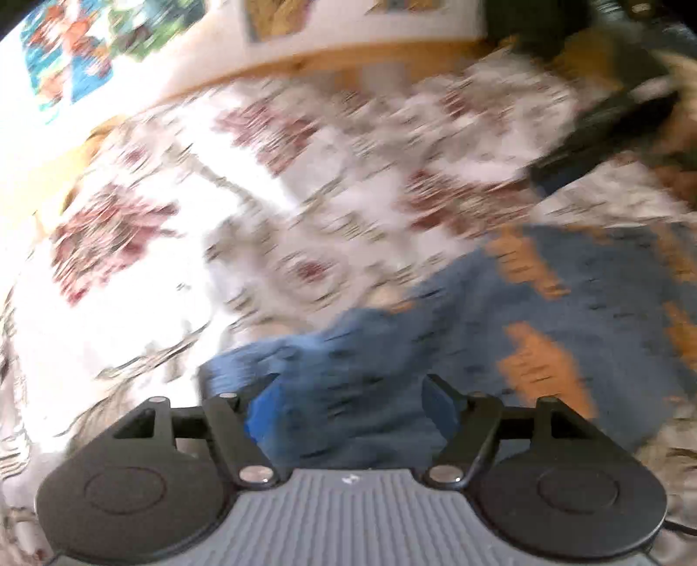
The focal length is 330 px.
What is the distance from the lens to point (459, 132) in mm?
415

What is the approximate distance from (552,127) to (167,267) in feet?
1.932

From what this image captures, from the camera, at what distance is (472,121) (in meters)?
0.424

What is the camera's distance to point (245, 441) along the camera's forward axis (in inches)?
2.76

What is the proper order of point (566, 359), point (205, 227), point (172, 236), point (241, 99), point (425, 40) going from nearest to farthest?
point (566, 359)
point (172, 236)
point (205, 227)
point (241, 99)
point (425, 40)

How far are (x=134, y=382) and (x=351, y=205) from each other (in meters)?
0.284

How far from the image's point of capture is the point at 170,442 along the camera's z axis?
0.208 feet

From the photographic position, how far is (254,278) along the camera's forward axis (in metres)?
0.253

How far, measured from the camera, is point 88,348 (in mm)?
144

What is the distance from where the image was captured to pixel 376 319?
0.199 metres

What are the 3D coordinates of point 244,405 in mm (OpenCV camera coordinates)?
(-33, 33, 94)

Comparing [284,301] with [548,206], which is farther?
[548,206]

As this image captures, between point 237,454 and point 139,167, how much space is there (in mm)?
395

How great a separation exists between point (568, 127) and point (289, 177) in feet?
1.522

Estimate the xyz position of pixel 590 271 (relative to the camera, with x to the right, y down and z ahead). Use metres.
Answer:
(0.207, -0.026, 0.221)

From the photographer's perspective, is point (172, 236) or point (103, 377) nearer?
point (103, 377)

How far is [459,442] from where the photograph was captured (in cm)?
6.9

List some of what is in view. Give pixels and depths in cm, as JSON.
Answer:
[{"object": "blue pants", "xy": [501, 331], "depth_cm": 20.0}, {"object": "floral bedspread", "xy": [144, 278], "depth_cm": 19.1}, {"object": "wooden bed rail", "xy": [330, 58], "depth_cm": 55.5}]
